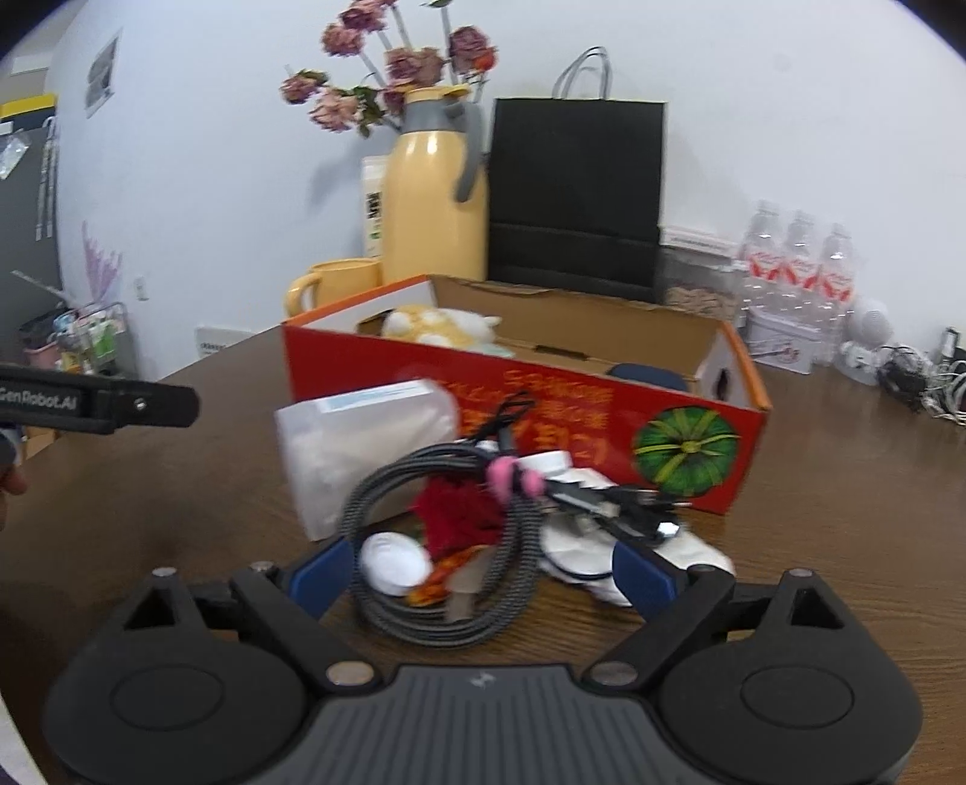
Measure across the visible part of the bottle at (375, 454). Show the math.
True size ~ 8.5 cm
Opposite edges: (287, 477), (457, 433)
Size in pixels = sqrt((457 - 287)**2 + (477 - 433)**2) = 176 px
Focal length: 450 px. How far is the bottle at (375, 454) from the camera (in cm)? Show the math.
Distance from the camera = focal length * true size / size in pixels = 450 * 8.5 / 176 = 21.7 cm
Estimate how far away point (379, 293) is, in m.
0.41
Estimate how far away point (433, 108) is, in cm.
43.6
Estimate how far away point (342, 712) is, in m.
0.05
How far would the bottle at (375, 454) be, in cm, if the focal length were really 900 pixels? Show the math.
Distance from the camera = focal length * true size / size in pixels = 900 * 8.5 / 176 = 43.5 cm
